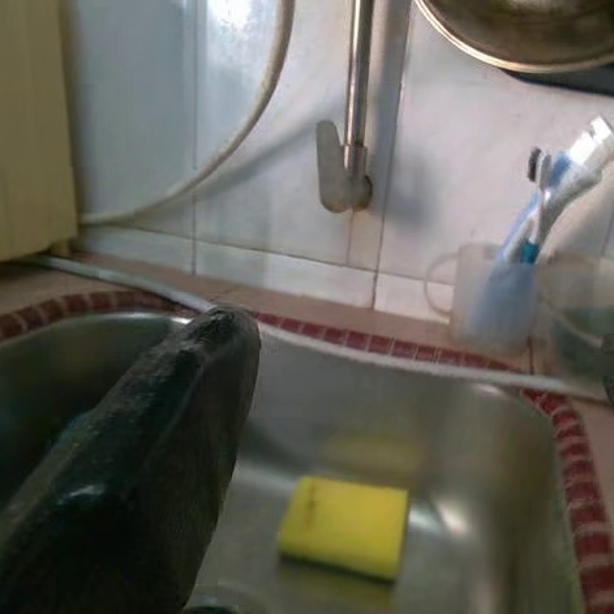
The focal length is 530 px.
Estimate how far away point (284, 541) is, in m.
0.403
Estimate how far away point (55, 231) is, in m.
0.497
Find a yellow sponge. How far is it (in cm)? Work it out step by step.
Position in the image: (346, 524)
Endpoints: (285, 511), (404, 538)
Size in the image = √((404 - 285)² + (538 - 511)²) = 122 px
True size ≈ 9.7 cm
Distance from the camera = focal length × true size / size in the image = 530 × 9.7 / 122 = 42.1 cm
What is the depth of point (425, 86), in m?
0.443
